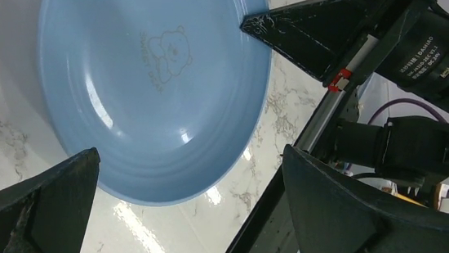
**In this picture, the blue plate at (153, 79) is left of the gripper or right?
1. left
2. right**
1

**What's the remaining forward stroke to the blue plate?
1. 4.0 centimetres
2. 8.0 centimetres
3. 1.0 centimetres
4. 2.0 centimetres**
2

